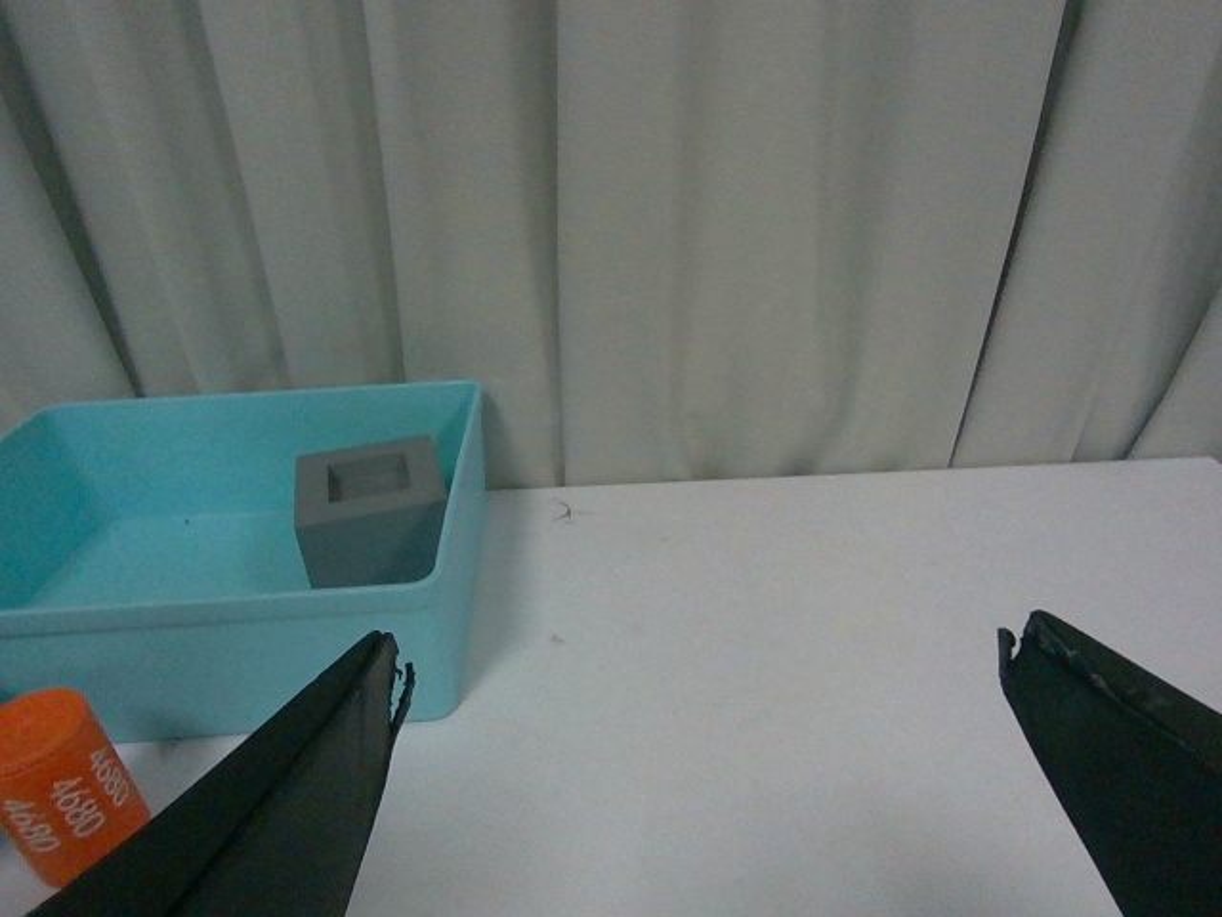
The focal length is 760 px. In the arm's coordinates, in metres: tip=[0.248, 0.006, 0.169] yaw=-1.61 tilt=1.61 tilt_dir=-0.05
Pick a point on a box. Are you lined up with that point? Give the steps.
Box: pixel (214, 654)
Spot straight below the gripper: below the image
Offset right in the image ≈ -0.208 m
Offset up in the image ≈ 0.208 m
Image right, in the arm's axes = (cos(yaw), sin(yaw)) = (cos(-1.61), sin(-1.61)) = (-0.039, -0.999)
Image up, in the arm's axes = (-sin(yaw), cos(yaw)) = (0.999, -0.039)
Move = offset right × image right + offset up × image up = -0.208 × (-0.039, -0.999) + 0.208 × (0.999, -0.039) = (0.216, 0.200) m
Goal = tip + move = (0.248, 0.006) + (0.216, 0.200) = (0.464, 0.206) m
Length of the move = √(0.216² + 0.200²) = 0.294 m
Lined up (within 0.02 m)? 0.294 ≥ 0.02, so no
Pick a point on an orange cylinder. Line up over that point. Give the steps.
Orange cylinder: pixel (69, 797)
Spot straight below the gripper: below the image
Offset right in the image ≈ -0.242 m
Offset up in the image ≈ 0.138 m
Image right, in the arm's axes = (cos(yaw), sin(yaw)) = (cos(-1.61), sin(-1.61)) = (-0.039, -0.999)
Image up, in the arm's axes = (-sin(yaw), cos(yaw)) = (0.999, -0.039)
Move = offset right × image right + offset up × image up = -0.242 × (-0.039, -0.999) + 0.138 × (0.999, -0.039) = (0.147, 0.236) m
Goal = tip + move = (0.248, 0.006) + (0.147, 0.236) = (0.395, 0.242) m
Length of the move = √(0.147² + 0.236²) = 0.278 m
Lined up to begin with (within 0.02 m)? 0.278 ≥ 0.02, so no
